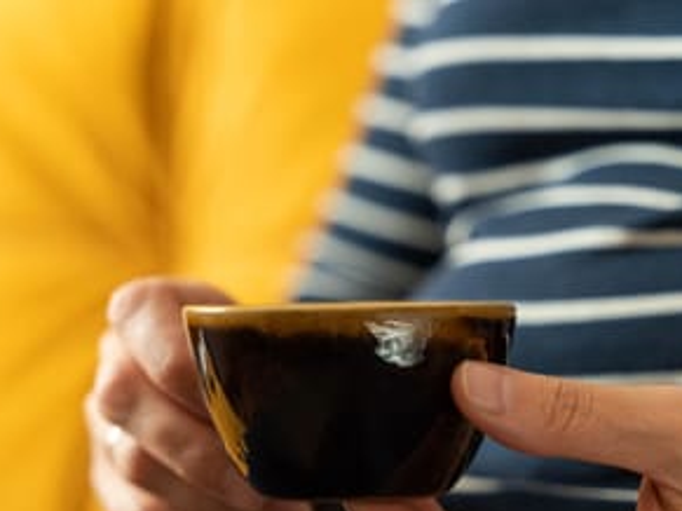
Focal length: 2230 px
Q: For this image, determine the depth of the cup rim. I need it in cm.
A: 60.4 cm.
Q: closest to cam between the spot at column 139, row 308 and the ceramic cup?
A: The ceramic cup.
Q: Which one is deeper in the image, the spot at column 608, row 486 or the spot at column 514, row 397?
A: The spot at column 608, row 486.
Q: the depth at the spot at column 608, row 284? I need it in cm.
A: 81.2 cm.
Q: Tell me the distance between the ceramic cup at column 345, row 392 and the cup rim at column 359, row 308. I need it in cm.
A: 3.0 cm.
